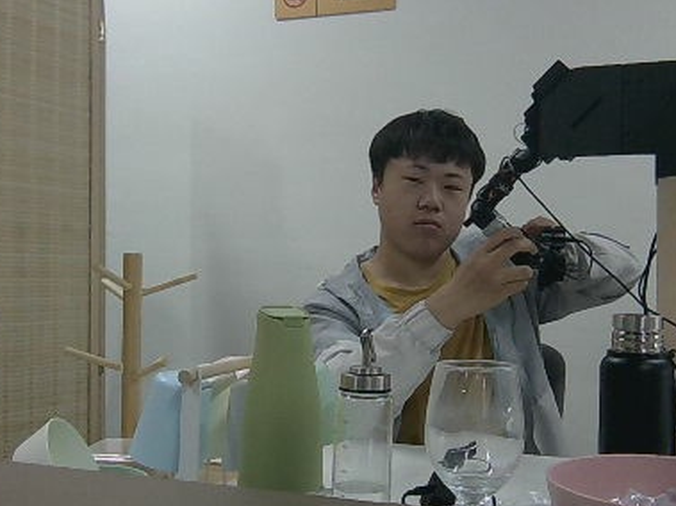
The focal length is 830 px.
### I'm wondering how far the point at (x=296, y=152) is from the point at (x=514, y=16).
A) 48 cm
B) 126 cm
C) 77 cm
C

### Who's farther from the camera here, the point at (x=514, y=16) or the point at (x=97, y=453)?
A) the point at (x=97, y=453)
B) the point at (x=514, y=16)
B

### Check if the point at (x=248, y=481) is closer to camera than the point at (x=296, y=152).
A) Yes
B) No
A

